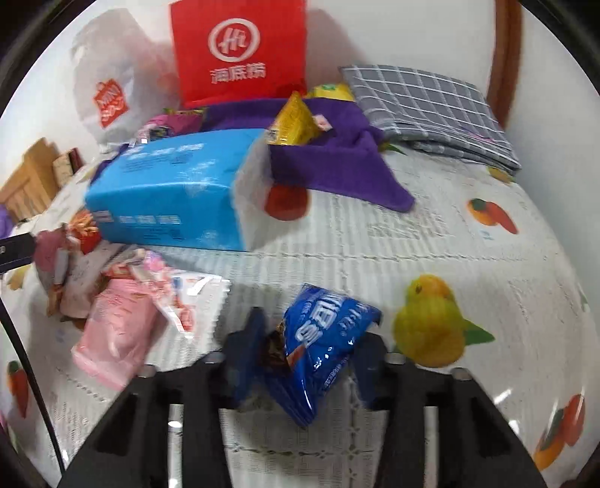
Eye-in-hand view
[request] Tell me the distance from the viewpoint to point (279, 284).
[reply] 14.2cm
[request] Tell me the distance from the viewpoint to the blue snack packet at (326, 338).
[reply] 9.2cm
[request] Tell me the distance from the viewpoint to point (159, 350).
[reply] 10.8cm
[request] Tell me the distance from the viewpoint to point (460, 387).
[reply] 5.5cm
[request] Tell me the distance from the viewpoint to the grey checked cloth at (427, 109).
[reply] 30.2cm
[request] Tell me the distance from the viewpoint to point (286, 228).
[reply] 17.3cm
